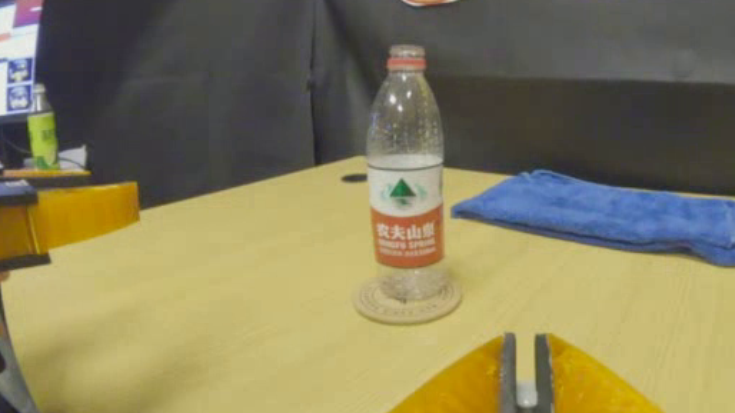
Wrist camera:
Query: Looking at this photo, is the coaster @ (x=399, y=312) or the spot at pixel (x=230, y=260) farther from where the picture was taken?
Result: the spot at pixel (x=230, y=260)
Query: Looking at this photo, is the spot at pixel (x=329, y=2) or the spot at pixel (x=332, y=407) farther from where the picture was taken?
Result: the spot at pixel (x=329, y=2)
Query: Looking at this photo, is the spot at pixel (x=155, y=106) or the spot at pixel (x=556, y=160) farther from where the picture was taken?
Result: the spot at pixel (x=155, y=106)
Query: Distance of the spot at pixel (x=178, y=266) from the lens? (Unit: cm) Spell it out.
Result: forty-nine centimetres
